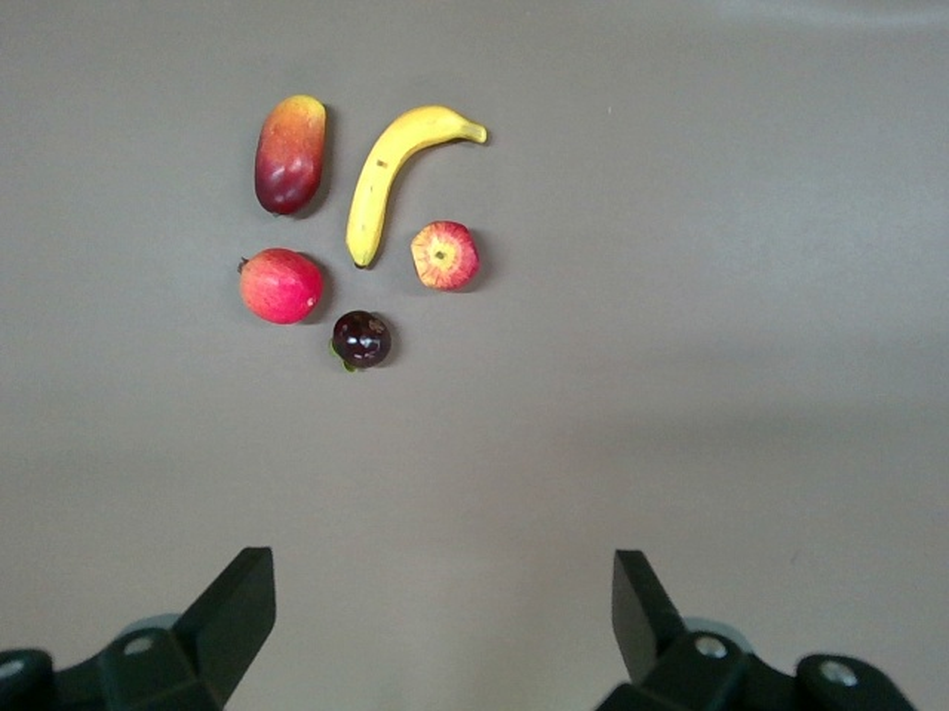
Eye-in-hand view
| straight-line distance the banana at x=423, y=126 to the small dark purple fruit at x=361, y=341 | 0.223 m |
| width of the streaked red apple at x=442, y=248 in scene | 0.060 m |
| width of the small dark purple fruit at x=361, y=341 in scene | 0.060 m |
